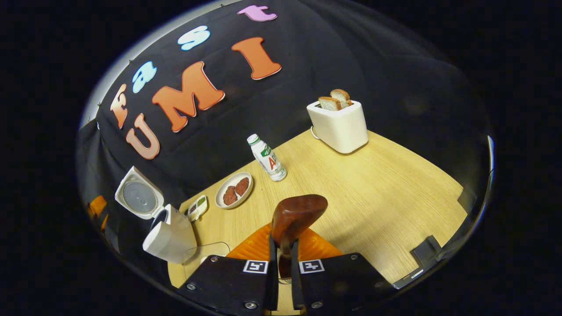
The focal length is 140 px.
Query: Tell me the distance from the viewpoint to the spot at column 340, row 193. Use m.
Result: 0.324 m
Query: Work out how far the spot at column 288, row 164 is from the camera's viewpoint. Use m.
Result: 0.542 m
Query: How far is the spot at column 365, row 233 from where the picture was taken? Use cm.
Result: 20.8 cm
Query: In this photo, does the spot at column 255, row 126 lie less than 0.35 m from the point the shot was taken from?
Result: no
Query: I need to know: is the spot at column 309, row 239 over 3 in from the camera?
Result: yes
